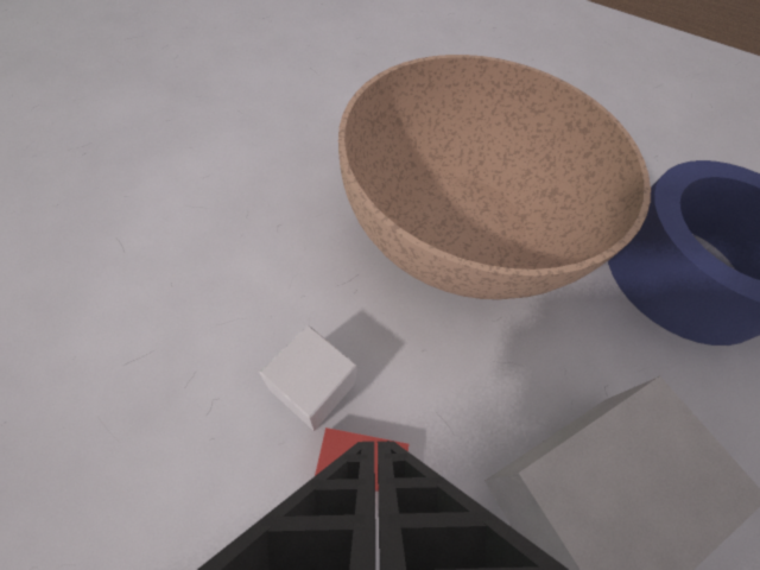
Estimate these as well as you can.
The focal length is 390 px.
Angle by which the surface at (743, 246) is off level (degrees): 90
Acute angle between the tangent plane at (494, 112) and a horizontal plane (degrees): 66
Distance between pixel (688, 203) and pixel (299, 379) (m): 0.27
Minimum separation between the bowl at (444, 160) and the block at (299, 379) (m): 0.05
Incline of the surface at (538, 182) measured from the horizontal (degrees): 48
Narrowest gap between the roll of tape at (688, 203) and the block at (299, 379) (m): 0.18
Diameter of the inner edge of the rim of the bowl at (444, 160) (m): 0.16
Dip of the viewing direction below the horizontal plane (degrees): 60
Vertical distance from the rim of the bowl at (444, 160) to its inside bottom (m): 0.07
